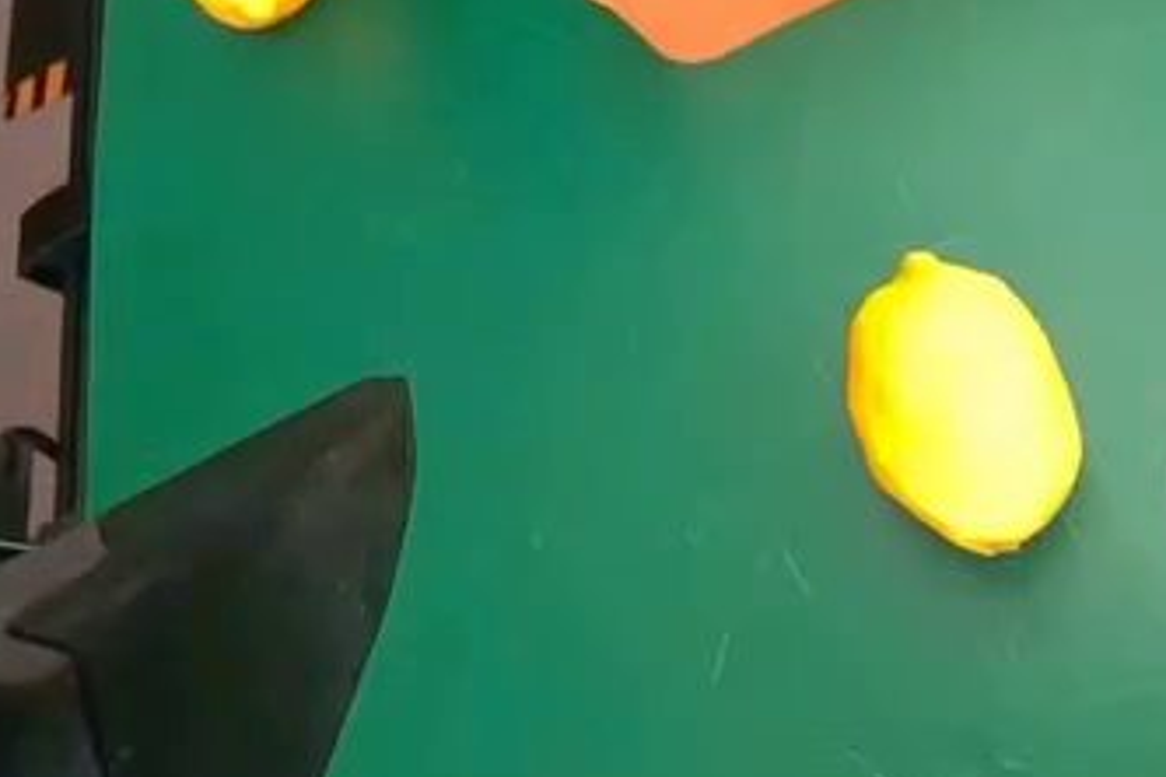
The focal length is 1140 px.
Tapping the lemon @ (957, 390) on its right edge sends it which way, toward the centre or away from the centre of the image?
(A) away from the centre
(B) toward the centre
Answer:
(B)
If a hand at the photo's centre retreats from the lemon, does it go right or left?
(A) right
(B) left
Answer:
(B)
